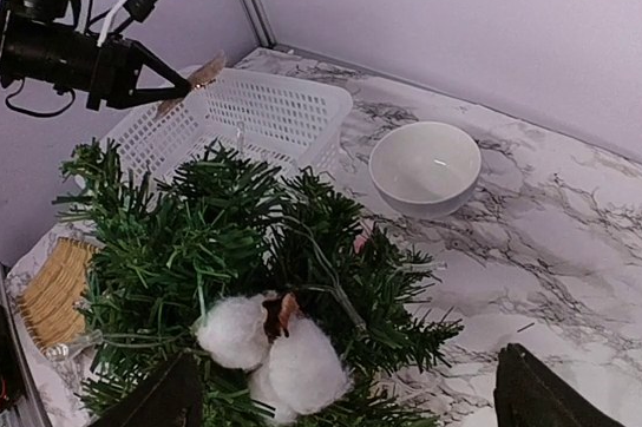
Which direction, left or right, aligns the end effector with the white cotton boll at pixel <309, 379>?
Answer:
Left
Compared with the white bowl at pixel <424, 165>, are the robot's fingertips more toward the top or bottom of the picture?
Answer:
Bottom
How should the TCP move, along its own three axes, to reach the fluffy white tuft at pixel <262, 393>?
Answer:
Left 31 mm, down 42 mm, forward 20 mm
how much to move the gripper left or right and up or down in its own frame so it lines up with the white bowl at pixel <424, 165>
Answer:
Right 92 mm, down 112 mm
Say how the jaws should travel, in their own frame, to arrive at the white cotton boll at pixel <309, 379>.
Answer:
Left 13 mm, down 30 mm, forward 19 mm
